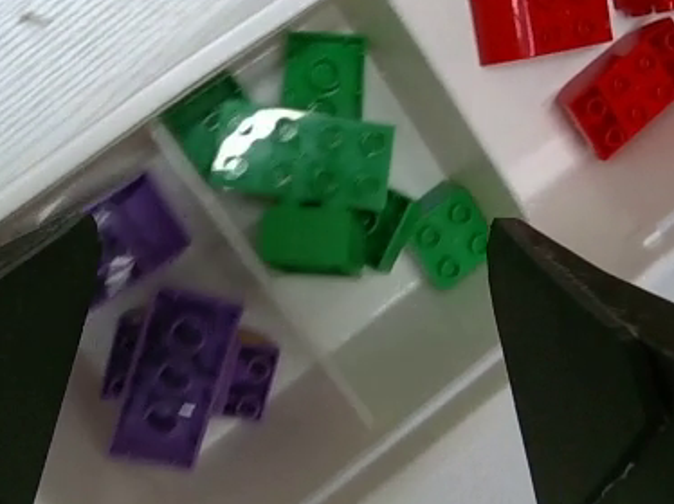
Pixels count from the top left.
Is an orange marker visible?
Nope
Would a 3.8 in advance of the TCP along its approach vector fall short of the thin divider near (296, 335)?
Nope
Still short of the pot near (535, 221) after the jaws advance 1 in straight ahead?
Not visible
